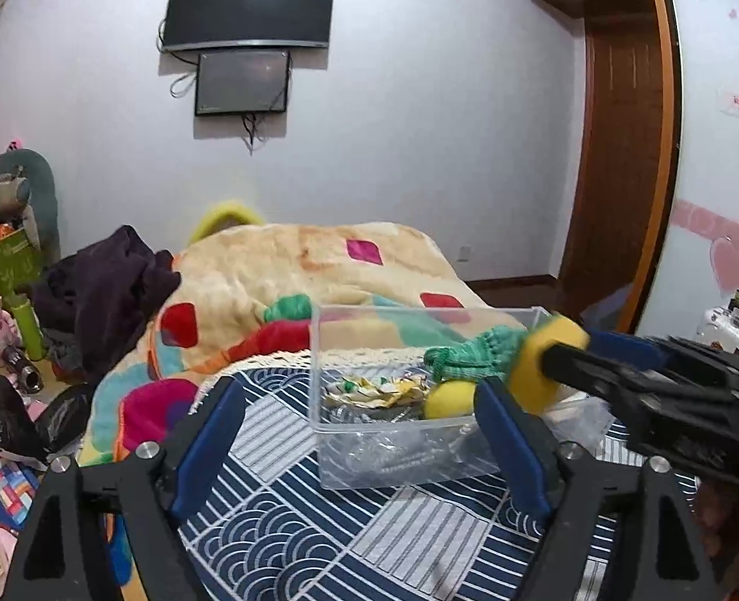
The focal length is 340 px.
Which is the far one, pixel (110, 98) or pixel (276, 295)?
pixel (110, 98)

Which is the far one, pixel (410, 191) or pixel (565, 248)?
pixel (565, 248)

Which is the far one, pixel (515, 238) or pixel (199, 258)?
pixel (515, 238)

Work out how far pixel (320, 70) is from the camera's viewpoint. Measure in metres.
about 1.26m

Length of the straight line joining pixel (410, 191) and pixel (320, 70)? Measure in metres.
about 0.76m

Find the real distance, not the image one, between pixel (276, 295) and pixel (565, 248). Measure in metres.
about 2.21m

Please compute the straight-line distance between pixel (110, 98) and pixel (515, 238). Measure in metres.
about 2.41m

